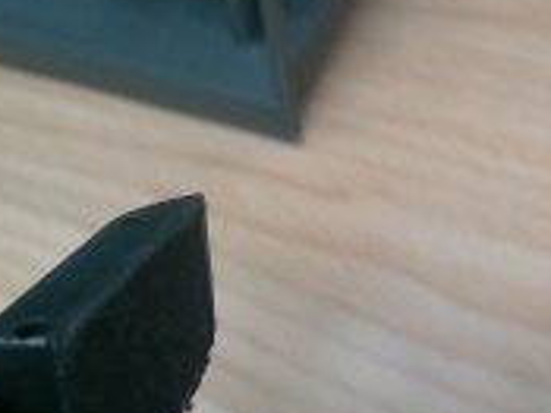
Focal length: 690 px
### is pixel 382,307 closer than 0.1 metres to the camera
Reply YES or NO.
NO

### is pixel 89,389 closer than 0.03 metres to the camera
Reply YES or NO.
NO

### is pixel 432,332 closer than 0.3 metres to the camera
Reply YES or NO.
YES

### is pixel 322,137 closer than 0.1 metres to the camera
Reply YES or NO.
NO

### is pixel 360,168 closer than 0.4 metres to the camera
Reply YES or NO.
YES

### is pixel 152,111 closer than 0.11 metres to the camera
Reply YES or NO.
NO

